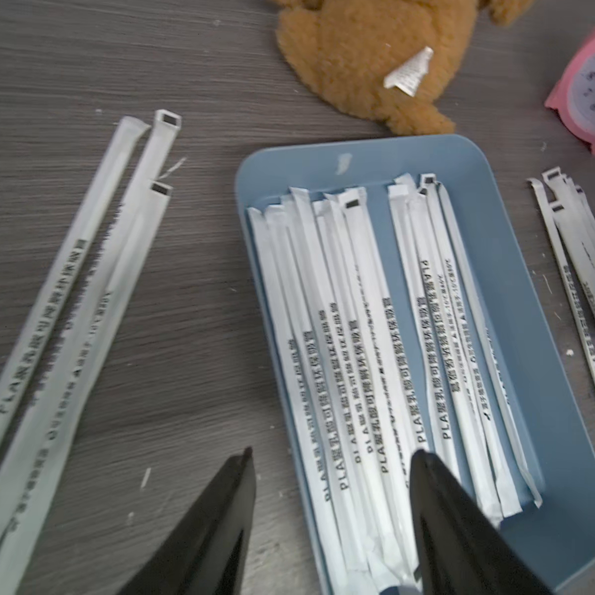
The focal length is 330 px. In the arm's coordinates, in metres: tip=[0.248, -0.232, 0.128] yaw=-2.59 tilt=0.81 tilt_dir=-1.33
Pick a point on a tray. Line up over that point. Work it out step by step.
Tray: pixel (557, 536)
Spot straight below the gripper: (267, 435)
Gap right in the image: about 0.174 m
Gap up in the image: about -0.058 m
Image right, in the arm's axes = (cos(yaw), sin(yaw)) = (cos(-2.59), sin(-2.59)) = (-0.852, -0.524)
Image up, in the arm's axes = (-sin(yaw), cos(yaw)) = (0.524, -0.852)
Move = gap right * image right + gap up * image up = 0.174 * (-0.852, -0.524) + (-0.058) * (0.524, -0.852) = (-0.179, -0.042) m
New position = tip + move = (0.248, -0.232) + (-0.179, -0.042) = (0.069, -0.274) m
Distance to move = sqrt((-0.179)^2 + (-0.042)^2) = 0.184 m
Lined up before moving (within 0.02 m)? 0.184 >= 0.02, so no
